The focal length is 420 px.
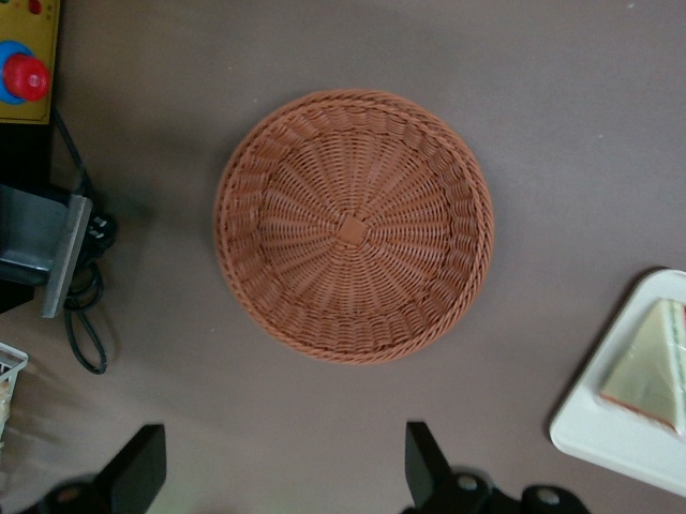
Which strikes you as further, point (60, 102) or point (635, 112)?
point (60, 102)

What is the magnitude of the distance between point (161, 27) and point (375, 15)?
22.9 cm

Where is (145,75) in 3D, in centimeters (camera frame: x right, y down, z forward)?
(-22.3, -20.8, 45.9)

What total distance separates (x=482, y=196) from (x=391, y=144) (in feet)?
0.362

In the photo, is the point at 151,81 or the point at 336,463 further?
the point at 336,463

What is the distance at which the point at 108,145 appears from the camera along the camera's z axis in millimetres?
486

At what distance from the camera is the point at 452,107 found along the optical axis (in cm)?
43.8

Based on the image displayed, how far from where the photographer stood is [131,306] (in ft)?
1.795

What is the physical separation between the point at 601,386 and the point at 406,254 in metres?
0.299

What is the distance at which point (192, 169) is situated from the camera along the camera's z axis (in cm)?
48.4

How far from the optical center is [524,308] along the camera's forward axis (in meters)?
0.497

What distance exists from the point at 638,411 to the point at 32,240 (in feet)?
2.293

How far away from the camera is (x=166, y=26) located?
0.442 metres

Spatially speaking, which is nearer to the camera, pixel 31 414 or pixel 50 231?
pixel 50 231

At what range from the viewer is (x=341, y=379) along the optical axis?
549 mm

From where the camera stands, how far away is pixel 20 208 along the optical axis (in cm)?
45.3

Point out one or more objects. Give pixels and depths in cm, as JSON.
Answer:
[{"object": "reddish-brown wicker basket", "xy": [354, 225], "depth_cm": 47.0}]

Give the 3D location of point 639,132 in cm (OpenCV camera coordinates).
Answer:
(30.5, -13.6, 42.9)
